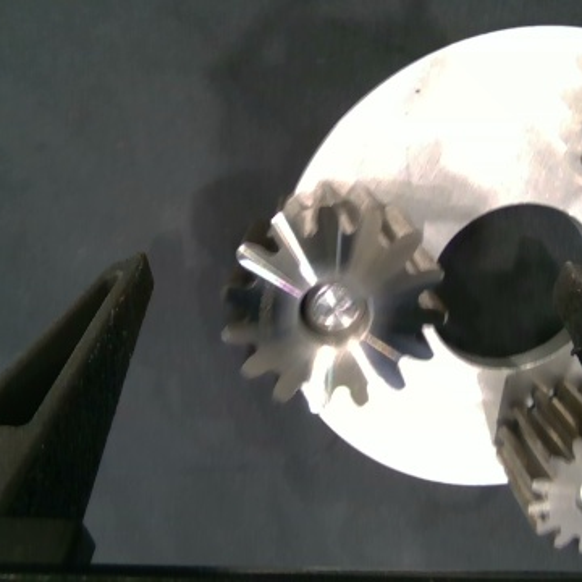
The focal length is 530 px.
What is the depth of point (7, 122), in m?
0.136
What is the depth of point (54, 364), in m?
0.090
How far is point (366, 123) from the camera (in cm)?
13.8
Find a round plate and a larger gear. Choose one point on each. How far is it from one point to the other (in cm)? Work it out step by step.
Round plate: at (463, 143), depth ≈ 14.0 cm
Larger gear: at (333, 314), depth ≈ 12.1 cm
Offset in the image plane ≈ 5.7 cm
Depth offset = 14.0 − 12.1 = 1.9 cm
Total distance = √(offset in the image plane² + depth offset²) = √(5.7² + 1.9²) = 6.0 cm
